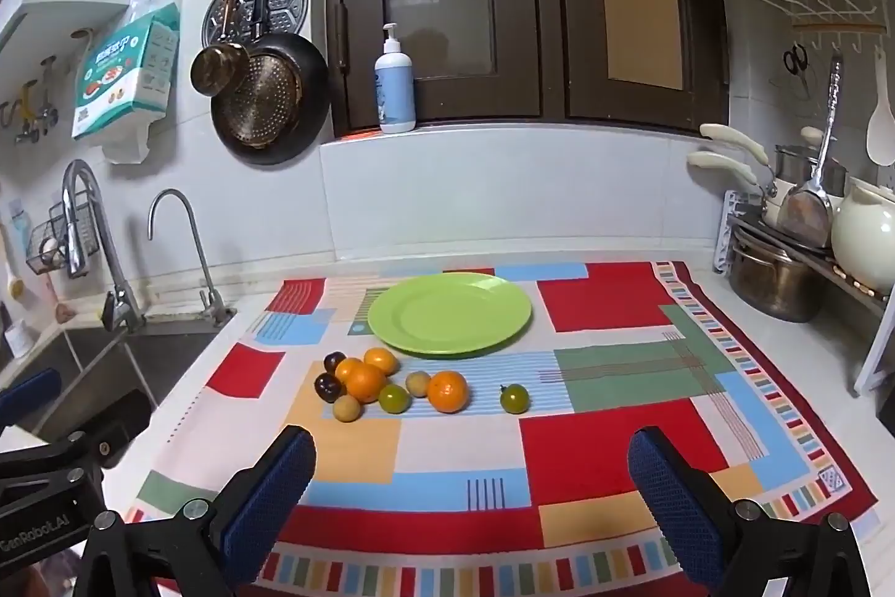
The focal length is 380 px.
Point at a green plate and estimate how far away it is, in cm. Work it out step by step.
Position in the image: (451, 312)
Endpoints: (367, 320), (531, 307)
Size in the image = √((531 - 367)² + (320 - 307)²) = 165 px
True size ≈ 21.8 cm
Distance from the camera = focal length × true size / size in the image = 380 × 21.8 / 165 = 50.2 cm
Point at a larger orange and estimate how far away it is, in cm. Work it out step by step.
Position in the image: (447, 387)
Endpoints: (448, 370), (448, 413)
Size in the image = 413 - 370 = 43 px
True size ≈ 4.1 cm
Distance from the camera = focal length × true size / size in the image = 380 × 4.1 / 43 = 36.2 cm
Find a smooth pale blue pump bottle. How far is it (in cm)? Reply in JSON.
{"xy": [392, 70], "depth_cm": 48.5}
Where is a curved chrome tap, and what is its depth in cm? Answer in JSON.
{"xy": [218, 312], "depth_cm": 56.3}
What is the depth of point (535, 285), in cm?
59.8
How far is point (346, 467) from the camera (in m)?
0.302
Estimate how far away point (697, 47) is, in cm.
49.6
